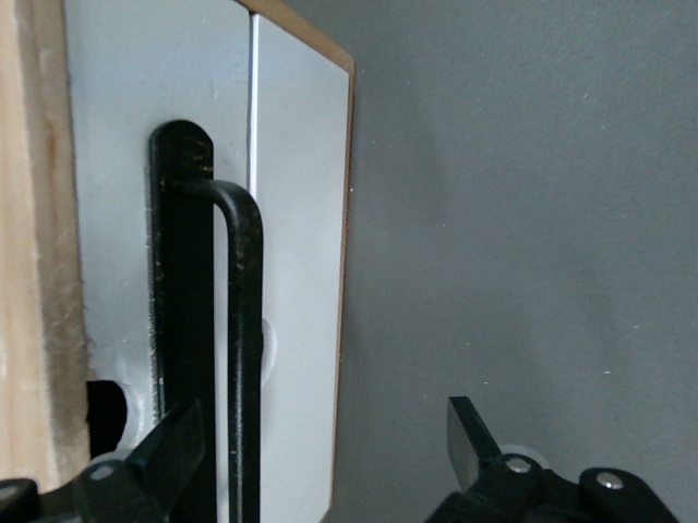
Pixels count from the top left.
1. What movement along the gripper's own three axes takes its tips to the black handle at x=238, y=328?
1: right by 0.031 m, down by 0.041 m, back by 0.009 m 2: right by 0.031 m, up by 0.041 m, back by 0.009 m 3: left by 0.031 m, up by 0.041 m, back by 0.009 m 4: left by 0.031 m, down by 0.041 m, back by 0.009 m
3
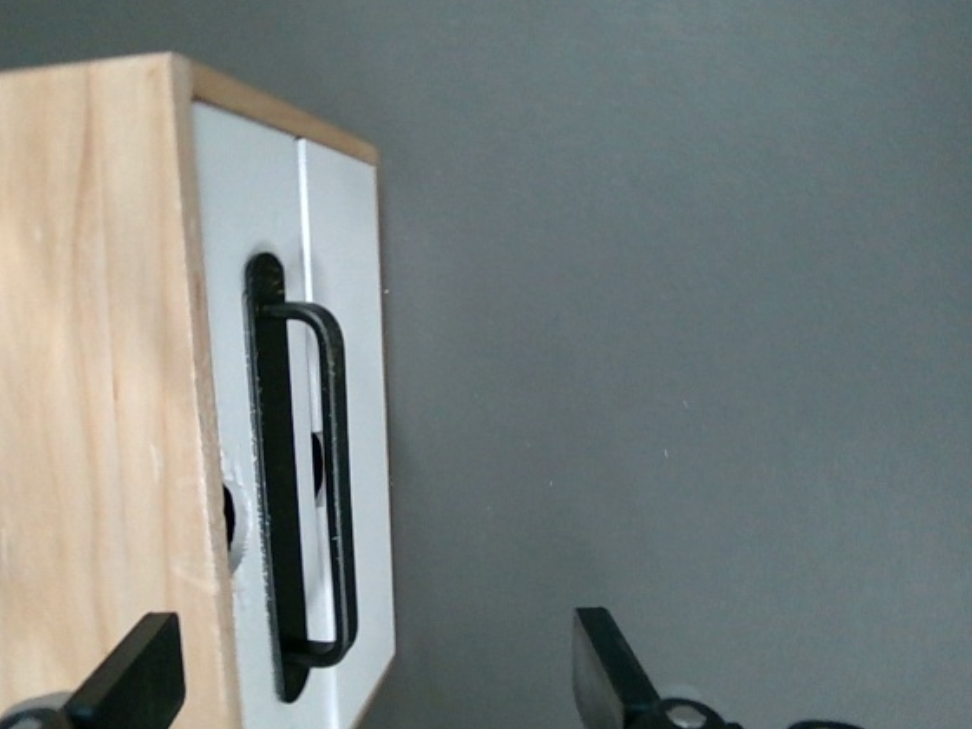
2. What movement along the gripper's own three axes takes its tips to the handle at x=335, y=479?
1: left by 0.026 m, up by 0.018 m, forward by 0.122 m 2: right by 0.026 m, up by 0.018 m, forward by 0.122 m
1
